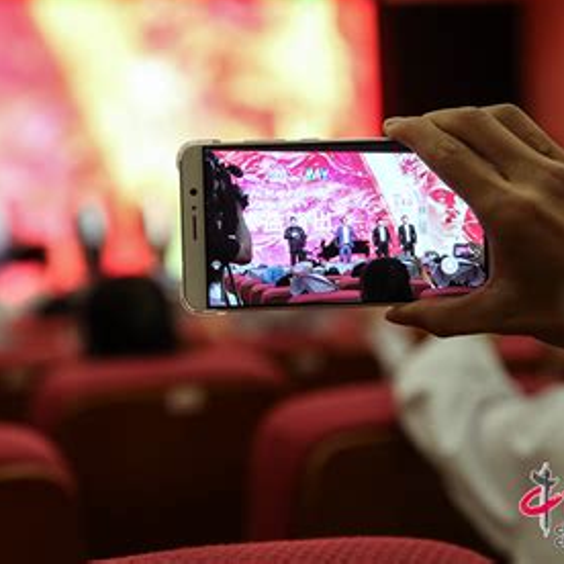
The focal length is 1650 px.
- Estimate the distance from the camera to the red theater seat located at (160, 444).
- ~360 cm
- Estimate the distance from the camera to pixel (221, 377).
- ~376 cm
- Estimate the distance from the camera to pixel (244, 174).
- ~187 cm
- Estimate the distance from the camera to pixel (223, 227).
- ~187 cm
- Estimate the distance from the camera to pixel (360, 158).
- ~186 cm
